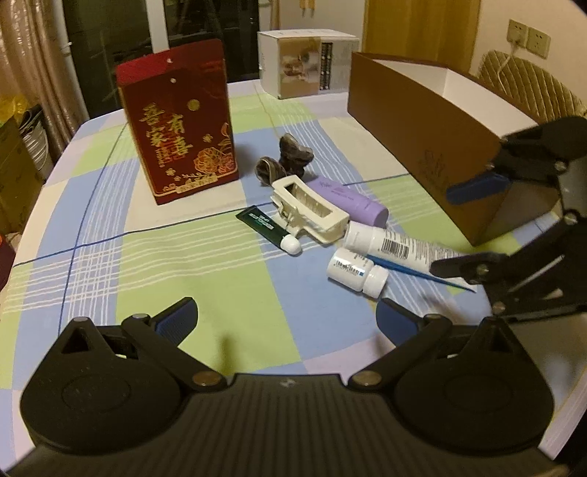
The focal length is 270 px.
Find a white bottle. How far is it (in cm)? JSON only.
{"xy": [353, 270], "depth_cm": 20.8}
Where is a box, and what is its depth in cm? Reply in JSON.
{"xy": [298, 62], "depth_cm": 45.7}
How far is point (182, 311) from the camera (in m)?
0.11
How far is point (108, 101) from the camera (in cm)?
135.0
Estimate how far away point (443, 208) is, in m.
0.29
